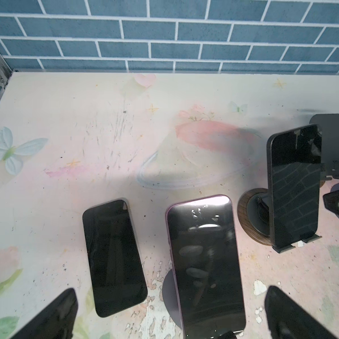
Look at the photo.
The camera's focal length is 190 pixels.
* **end effector lateral offset to the black phone at (114, 258) (centimeters; positive means right):** -7.9
* **the purple phone at (205, 264) left/right from fingers (centimeters; positive means right):** 3.8
* **forward gripper travel left to the black phone at (114, 258) (centimeters):** 14.8
